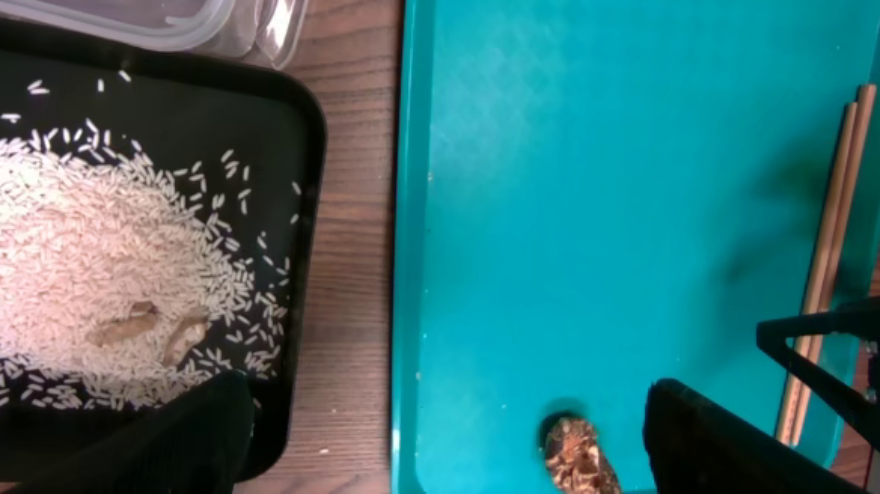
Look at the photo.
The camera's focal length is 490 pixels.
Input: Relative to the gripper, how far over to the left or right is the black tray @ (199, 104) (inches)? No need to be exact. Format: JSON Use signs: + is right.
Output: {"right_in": -5}
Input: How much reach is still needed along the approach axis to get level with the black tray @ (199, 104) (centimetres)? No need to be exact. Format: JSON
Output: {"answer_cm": 16}
